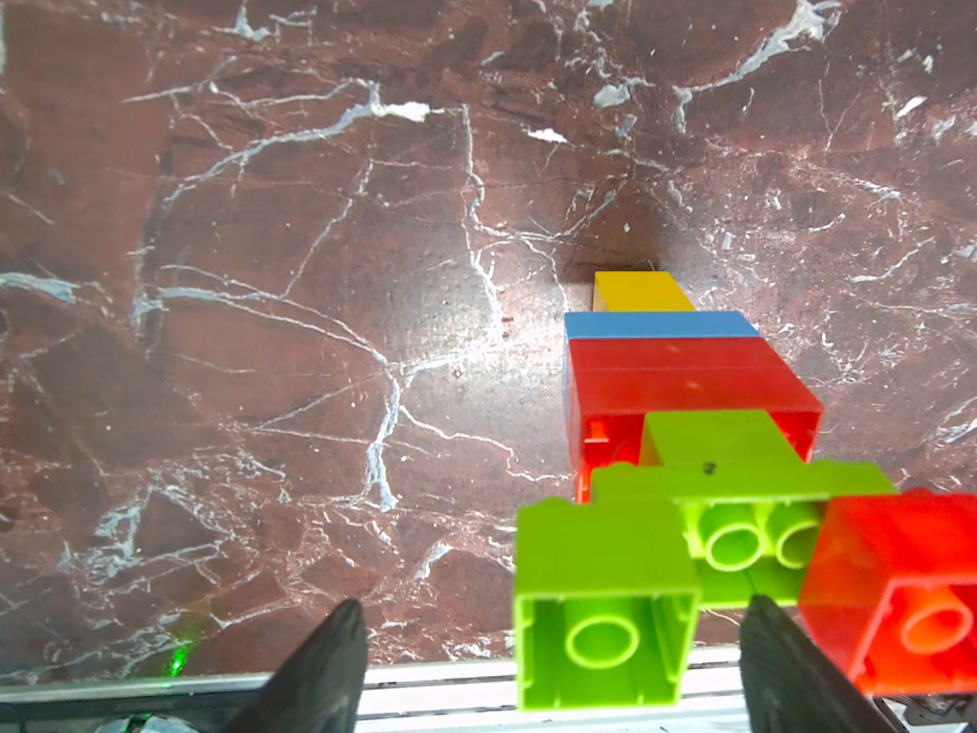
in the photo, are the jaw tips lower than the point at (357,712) No.
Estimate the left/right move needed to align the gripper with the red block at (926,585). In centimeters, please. Roughly 6 cm to the right.
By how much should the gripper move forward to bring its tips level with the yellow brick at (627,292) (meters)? 0.12 m.
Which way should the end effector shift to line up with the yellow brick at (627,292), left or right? Right, judging by the image.
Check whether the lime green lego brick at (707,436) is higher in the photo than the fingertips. Yes.
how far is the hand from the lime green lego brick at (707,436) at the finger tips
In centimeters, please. That's about 5 cm.
